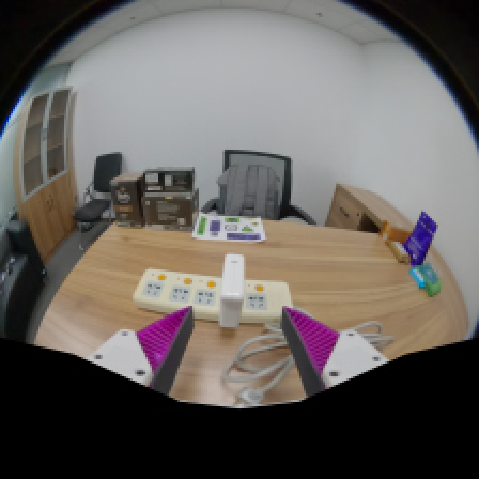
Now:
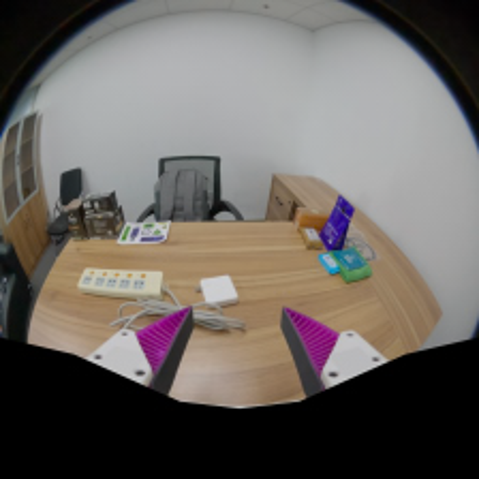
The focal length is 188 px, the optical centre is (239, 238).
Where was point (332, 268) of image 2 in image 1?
[421, 282]
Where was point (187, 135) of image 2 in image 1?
[247, 132]
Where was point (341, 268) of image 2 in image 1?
[426, 282]
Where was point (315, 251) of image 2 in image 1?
[405, 265]
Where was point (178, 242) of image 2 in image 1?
[280, 244]
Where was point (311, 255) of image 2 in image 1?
[403, 269]
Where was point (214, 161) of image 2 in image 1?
[285, 161]
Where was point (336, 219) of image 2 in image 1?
[420, 234]
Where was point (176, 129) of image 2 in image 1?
[236, 124]
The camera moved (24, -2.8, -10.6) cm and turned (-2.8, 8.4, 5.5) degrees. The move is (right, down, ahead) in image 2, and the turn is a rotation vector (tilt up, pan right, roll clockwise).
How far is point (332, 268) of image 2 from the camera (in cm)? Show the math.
In image 1: (421, 282)
Lens distortion: too large to triangulate
Estimated depth ≈ 54.5 cm
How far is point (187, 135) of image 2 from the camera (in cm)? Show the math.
In image 1: (247, 132)
Lens distortion: too large to triangulate
Estimated depth ≈ 140.7 cm
